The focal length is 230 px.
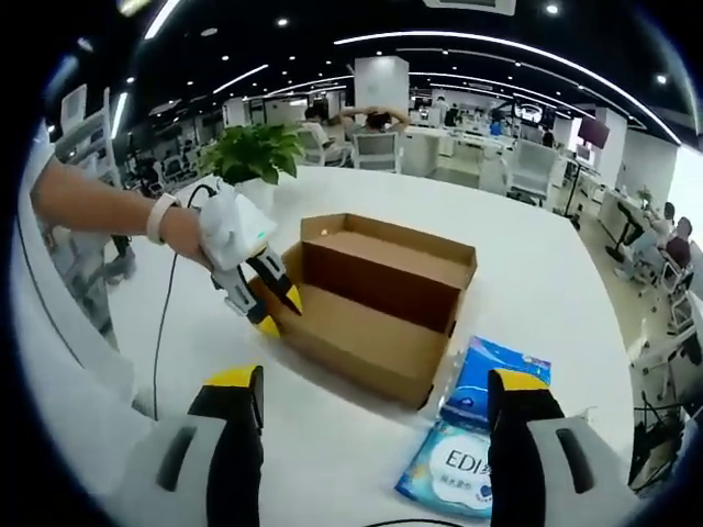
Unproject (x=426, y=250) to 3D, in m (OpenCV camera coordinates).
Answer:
(0.121, -0.034, 0.459)

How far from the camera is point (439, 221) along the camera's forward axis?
2.099 ft

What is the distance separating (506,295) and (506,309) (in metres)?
0.038

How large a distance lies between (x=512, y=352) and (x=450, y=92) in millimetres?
6111

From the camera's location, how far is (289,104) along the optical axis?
4.821m

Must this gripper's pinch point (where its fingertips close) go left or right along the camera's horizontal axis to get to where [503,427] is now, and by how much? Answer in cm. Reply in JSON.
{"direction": "right", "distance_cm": 4.2}

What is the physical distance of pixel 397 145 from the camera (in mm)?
2064

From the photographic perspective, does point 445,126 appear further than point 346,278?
Yes

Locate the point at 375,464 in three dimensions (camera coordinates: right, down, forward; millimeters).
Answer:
(10, 233, 200)

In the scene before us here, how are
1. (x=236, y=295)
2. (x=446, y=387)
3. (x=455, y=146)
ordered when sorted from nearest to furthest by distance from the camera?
(x=236, y=295)
(x=446, y=387)
(x=455, y=146)

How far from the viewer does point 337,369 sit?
296mm

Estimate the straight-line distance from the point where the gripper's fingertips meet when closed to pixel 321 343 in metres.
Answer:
0.155

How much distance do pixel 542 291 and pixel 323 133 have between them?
2.657 m

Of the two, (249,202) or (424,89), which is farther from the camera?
(424,89)

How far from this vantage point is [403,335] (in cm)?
35.0

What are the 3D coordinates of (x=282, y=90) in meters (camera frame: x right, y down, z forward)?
(-2.241, -4.723, 4.532)

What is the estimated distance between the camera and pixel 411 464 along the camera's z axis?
185 mm

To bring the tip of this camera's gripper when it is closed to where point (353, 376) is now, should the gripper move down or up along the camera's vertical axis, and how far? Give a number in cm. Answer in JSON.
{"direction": "down", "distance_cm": 8.7}

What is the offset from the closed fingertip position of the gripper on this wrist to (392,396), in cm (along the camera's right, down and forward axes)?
(2.2, 11.1, 13.7)

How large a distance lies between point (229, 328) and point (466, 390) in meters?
0.389

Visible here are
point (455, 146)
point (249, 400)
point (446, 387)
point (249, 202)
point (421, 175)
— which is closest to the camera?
point (249, 400)

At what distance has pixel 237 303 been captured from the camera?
24.9 cm

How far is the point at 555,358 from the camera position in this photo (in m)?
0.279

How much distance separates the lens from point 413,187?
0.868 m

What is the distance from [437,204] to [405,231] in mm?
332

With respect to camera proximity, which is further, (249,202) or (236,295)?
(236,295)

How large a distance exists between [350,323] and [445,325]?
15.2 centimetres
